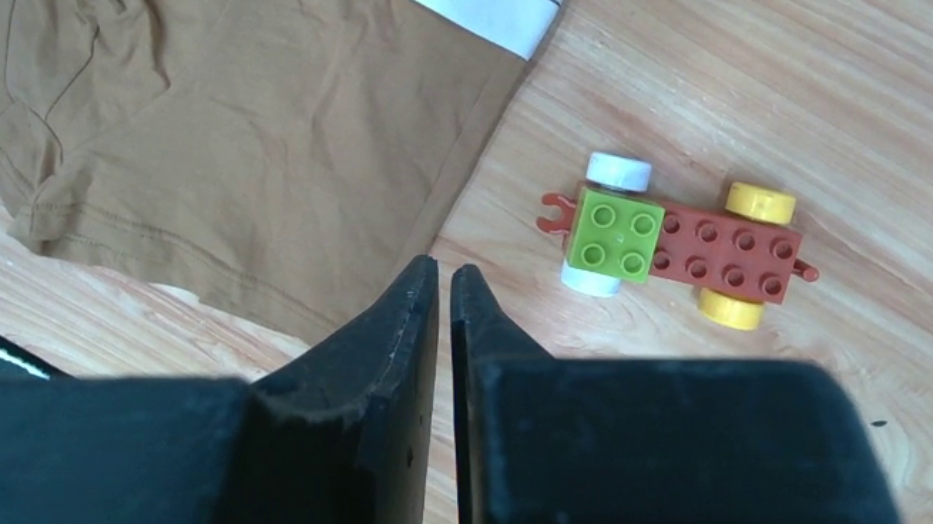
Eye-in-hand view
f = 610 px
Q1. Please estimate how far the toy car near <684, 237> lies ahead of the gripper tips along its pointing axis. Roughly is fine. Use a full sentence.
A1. Depth-wise, along the approach, the toy car near <684, 237> lies in front of the fingers by 7 cm.

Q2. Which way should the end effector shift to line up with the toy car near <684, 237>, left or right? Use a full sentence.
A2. With the gripper as reference, the toy car near <684, 237> sits to the right.

